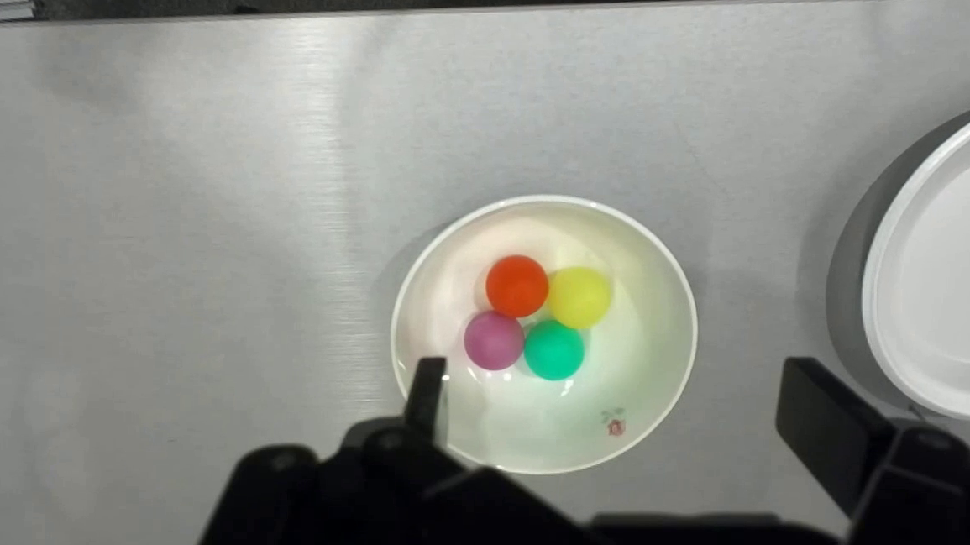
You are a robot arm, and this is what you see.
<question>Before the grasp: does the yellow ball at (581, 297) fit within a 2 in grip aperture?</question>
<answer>Yep</answer>
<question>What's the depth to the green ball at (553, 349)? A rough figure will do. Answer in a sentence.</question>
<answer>The green ball at (553, 349) has a depth from the camera of 15 in.</answer>
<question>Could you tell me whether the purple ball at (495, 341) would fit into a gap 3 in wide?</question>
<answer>Yep</answer>
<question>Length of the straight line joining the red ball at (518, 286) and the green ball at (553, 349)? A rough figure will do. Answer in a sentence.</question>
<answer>Going straight from the red ball at (518, 286) to the green ball at (553, 349) covers 2 in.</answer>
